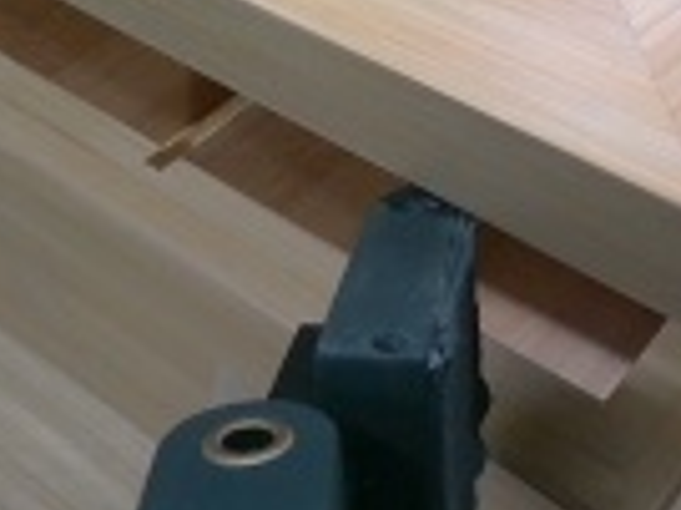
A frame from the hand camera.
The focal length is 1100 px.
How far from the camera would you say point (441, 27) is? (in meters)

0.089 m

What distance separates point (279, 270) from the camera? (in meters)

0.132 m

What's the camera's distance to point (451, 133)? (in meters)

0.086 m

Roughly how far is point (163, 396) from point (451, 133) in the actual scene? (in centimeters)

11.1 cm

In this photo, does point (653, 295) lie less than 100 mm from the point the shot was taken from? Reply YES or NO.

YES

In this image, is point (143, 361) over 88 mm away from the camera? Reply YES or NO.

YES

